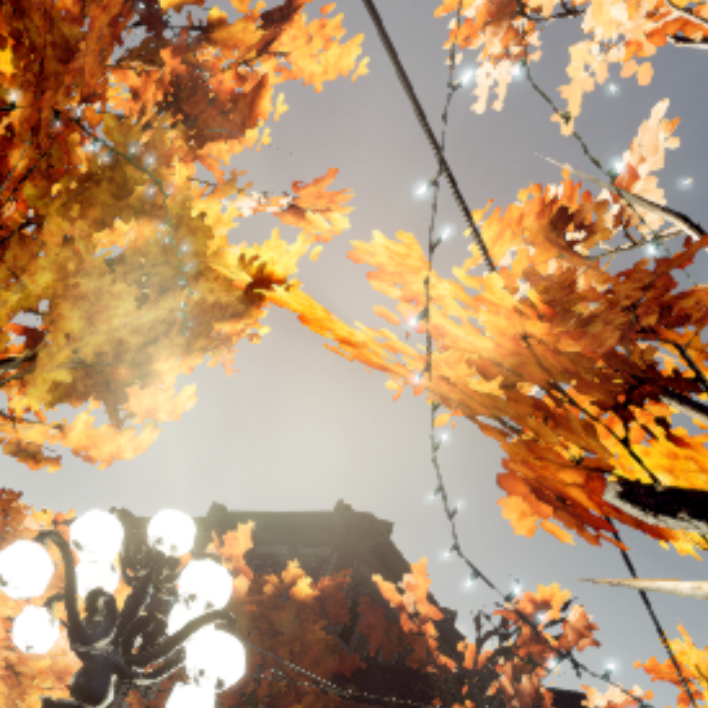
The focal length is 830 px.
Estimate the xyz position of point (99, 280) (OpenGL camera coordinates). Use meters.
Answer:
(-1.75, 0.49, -5.56)

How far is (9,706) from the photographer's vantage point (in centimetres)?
460

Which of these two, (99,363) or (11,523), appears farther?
(99,363)

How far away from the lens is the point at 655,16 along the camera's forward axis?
5.05m

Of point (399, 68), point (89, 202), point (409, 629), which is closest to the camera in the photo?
point (399, 68)

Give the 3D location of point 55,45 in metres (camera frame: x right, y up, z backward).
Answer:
(-1.81, 1.80, -5.06)

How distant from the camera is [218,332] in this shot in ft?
23.4

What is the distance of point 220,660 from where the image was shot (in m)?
3.08

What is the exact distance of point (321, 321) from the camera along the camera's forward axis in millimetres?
2274

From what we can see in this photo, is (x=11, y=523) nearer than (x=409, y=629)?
Yes

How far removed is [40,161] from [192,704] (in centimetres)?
358

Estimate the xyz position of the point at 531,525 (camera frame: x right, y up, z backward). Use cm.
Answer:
(35, -37, -179)

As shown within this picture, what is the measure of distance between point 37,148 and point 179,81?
2152 mm

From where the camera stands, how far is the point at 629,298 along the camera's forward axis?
10.9 ft

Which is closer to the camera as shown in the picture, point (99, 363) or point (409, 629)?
point (99, 363)

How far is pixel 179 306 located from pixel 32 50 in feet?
6.27

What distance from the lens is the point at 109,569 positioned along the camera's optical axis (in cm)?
388

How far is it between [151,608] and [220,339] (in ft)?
71.4

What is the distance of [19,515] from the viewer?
4778mm

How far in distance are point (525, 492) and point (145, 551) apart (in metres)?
2.39

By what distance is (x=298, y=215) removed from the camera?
8255 millimetres

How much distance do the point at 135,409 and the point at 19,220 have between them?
2.14 metres

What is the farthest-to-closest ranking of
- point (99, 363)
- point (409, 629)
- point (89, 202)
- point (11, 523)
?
point (409, 629) → point (99, 363) → point (89, 202) → point (11, 523)
